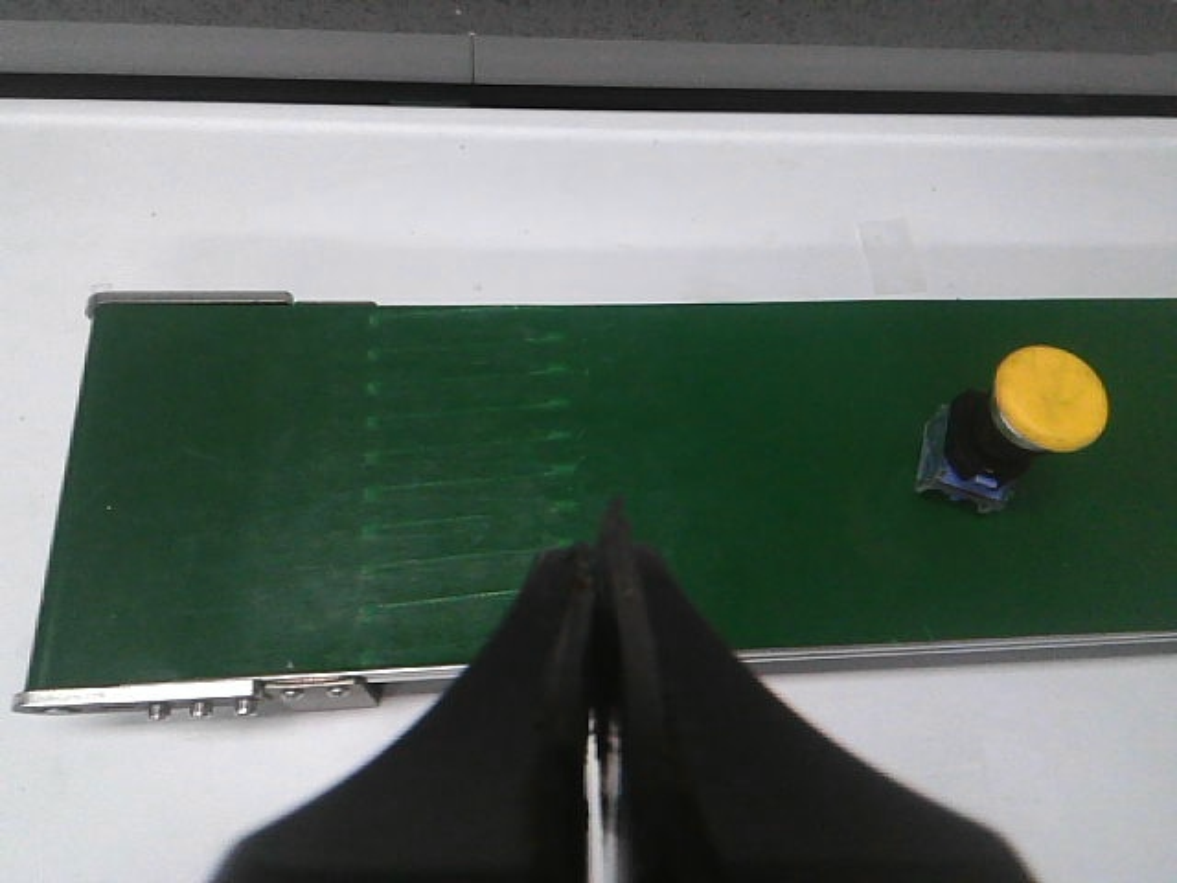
Edge to edge, how wide is the yellow button at (x=1049, y=394)?
[A] 15.6 centimeters [B] 9.7 centimeters [C] 6.1 centimeters [D] 3.8 centimeters
D

